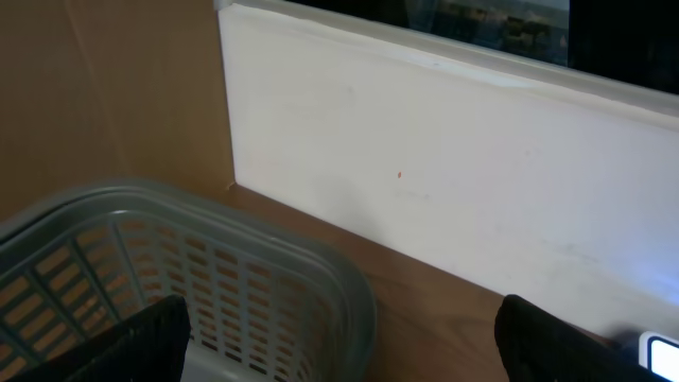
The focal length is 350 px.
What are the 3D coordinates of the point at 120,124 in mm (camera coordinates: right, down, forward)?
(-301, -91, 463)

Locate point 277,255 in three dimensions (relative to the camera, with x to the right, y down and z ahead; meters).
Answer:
(-0.056, 0.054, 0.296)

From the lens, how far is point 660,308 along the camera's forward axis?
0.51 meters

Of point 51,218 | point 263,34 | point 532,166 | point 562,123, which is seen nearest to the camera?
point 51,218

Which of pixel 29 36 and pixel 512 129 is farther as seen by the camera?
pixel 512 129

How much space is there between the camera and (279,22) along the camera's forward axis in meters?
0.51

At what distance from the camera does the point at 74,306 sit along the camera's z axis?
330mm

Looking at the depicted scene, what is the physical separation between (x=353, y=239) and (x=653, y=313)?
0.49m

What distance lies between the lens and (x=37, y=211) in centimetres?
28.4

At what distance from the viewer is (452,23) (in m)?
0.49

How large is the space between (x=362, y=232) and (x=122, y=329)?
62.6 centimetres

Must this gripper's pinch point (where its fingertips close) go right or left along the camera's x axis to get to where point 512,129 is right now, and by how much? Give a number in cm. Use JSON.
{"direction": "right", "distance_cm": 23.0}

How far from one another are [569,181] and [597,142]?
0.208 ft

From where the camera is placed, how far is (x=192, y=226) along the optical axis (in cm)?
31.8

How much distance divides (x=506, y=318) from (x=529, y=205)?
0.48 m

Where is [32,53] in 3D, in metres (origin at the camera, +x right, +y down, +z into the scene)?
(-0.317, -0.141, 0.349)

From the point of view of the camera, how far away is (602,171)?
44.1 cm

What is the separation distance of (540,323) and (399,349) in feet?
1.63

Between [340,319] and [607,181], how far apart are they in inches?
15.97

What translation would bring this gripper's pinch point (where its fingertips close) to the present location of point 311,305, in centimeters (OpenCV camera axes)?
(-2.6, 6.7, 21.1)

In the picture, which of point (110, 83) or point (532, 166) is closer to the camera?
point (110, 83)

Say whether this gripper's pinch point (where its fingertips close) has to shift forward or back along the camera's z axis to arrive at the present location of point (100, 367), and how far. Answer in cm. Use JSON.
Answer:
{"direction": "back", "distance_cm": 3.3}

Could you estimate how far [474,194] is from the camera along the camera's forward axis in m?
0.54

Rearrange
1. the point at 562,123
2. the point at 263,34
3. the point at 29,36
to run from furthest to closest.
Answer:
the point at 263,34
the point at 562,123
the point at 29,36

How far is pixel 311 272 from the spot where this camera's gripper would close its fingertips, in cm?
19.8

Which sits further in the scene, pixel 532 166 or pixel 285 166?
pixel 285 166

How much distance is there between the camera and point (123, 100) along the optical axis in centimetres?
45.3
